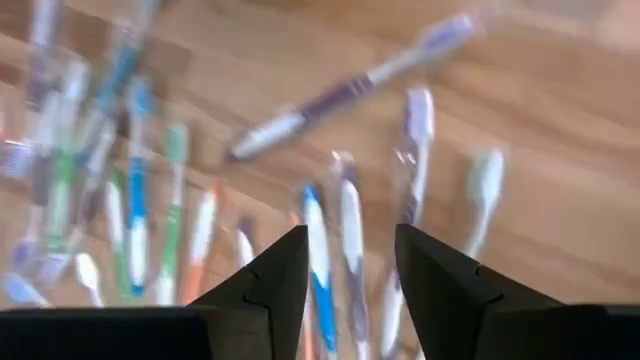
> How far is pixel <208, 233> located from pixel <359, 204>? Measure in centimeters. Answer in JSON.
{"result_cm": 12.2}
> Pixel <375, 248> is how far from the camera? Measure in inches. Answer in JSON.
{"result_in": 8.4}
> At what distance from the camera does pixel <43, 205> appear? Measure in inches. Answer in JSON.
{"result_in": 12.0}
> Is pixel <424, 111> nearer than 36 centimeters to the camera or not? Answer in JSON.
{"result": true}
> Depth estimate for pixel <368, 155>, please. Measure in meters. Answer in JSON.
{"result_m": 0.211}
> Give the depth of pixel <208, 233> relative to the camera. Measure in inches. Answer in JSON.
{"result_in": 9.9}
